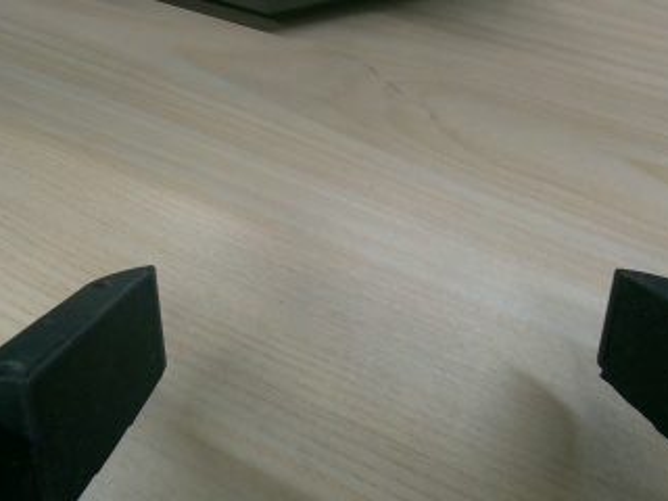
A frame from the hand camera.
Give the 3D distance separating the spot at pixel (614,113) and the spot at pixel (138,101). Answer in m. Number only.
0.211
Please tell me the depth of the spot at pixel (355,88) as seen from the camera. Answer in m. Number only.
0.205
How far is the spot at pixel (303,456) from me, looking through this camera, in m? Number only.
0.120
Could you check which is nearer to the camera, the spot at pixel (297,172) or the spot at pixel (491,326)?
spot at pixel (491,326)
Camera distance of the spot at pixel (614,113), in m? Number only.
0.201
